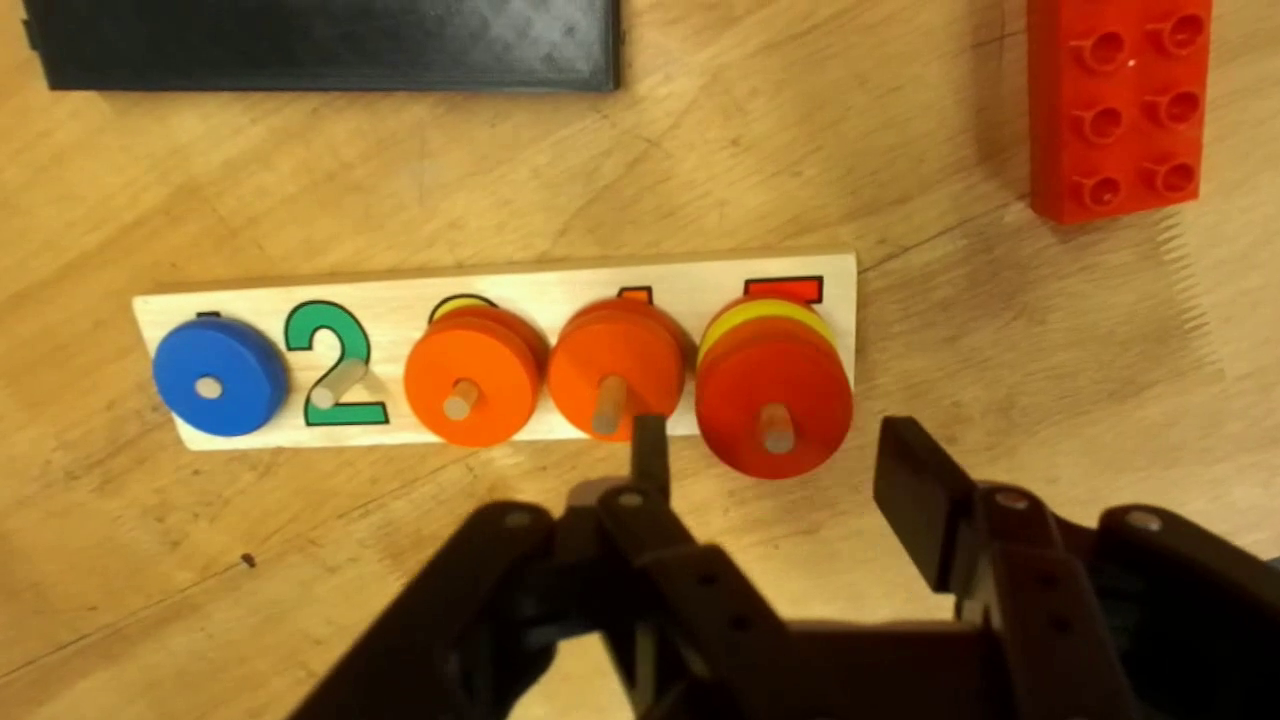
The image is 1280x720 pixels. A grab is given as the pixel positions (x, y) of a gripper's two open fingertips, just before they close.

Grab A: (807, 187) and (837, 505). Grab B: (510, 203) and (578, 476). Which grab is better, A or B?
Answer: B

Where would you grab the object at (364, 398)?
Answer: [[468, 231], [507, 454]]

